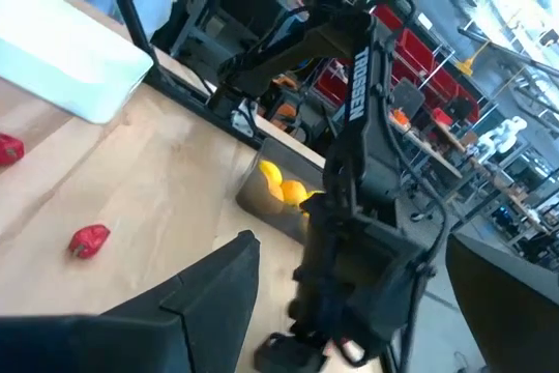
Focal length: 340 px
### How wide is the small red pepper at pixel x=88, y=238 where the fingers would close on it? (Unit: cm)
2.5

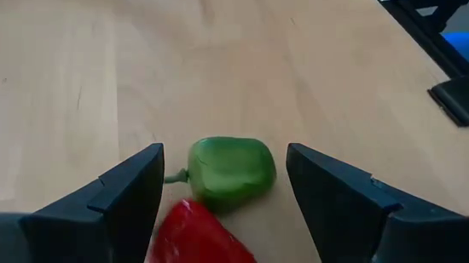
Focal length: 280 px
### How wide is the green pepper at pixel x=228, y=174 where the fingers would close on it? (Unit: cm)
3.2

